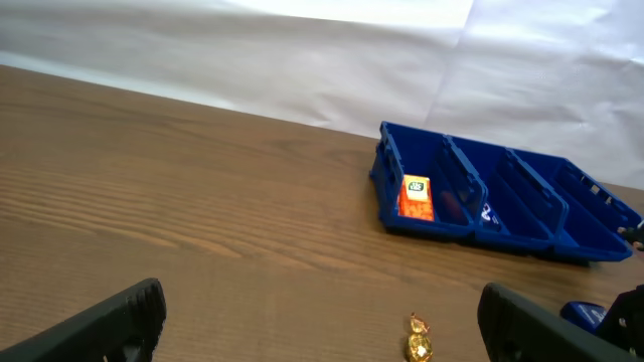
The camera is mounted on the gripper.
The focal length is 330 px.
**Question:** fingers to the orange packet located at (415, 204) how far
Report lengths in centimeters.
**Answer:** The distance from the fingertips to the orange packet located at (415, 204) is 31.2 cm.

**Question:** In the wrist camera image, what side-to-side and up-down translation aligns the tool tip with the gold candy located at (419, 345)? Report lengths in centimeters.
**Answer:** You point straight at the gold candy located at (419, 345) after moving 7.7 cm right and 16.0 cm down.

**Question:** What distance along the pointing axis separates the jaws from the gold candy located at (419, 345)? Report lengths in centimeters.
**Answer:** The remaining forward travel before the fingers are even with the gold candy located at (419, 345) is 10.9 cm.

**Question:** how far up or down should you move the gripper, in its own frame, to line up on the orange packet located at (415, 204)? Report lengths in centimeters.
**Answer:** The up/down move of the end effector in its own frame that lines it up with the orange packet located at (415, 204) is 12.2 cm down.

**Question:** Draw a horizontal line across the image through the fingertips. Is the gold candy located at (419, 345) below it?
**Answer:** Yes.

